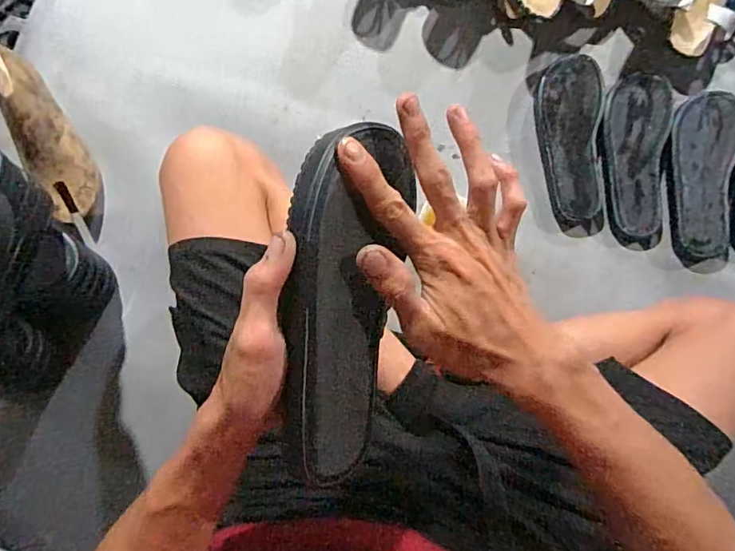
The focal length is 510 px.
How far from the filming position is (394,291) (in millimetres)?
314

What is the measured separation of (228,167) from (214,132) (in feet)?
0.13

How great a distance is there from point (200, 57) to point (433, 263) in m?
0.55

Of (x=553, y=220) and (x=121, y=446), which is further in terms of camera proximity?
(x=553, y=220)

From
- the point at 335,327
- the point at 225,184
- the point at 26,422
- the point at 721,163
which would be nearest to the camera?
the point at 335,327

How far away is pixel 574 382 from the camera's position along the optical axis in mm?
344

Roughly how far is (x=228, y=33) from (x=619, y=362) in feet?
2.15

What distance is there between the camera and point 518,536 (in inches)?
18.47

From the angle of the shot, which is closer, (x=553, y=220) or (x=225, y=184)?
(x=225, y=184)

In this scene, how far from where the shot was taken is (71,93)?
0.67 metres

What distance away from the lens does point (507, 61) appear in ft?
2.40

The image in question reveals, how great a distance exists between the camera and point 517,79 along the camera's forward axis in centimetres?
73.2

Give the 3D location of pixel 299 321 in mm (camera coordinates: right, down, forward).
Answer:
(-41, 27, 301)

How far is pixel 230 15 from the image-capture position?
2.326 feet

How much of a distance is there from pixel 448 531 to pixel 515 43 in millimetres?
638

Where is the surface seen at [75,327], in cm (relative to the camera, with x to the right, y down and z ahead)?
(-38.1, 6.7, 64.5)

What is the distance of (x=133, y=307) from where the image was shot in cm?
67.8

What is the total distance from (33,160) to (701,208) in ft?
2.85

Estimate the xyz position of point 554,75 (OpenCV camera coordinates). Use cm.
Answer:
(25.7, -27.7, 71.2)

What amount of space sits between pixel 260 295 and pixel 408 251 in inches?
3.90

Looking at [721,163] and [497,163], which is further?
[721,163]

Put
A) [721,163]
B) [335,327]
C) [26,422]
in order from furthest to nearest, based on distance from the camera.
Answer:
[721,163] → [26,422] → [335,327]

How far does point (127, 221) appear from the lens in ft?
2.22
